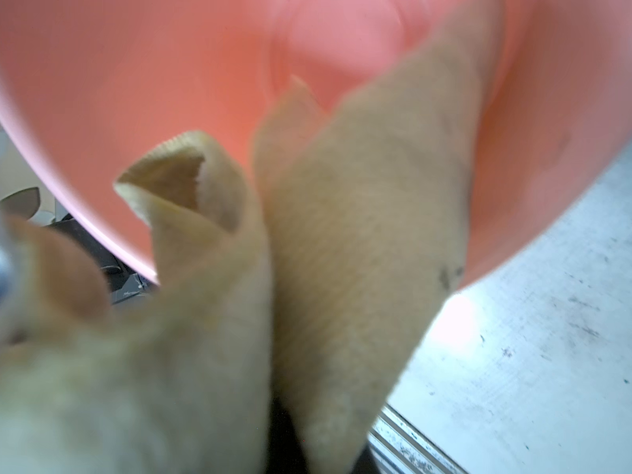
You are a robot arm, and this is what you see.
The range from the camera to point (x=570, y=362) is 9 in.
In the depth comparison of point (x=70, y=185) and point (x=618, y=348), the closer one is point (x=70, y=185).
The range from the camera to point (x=578, y=347) is 9 in.
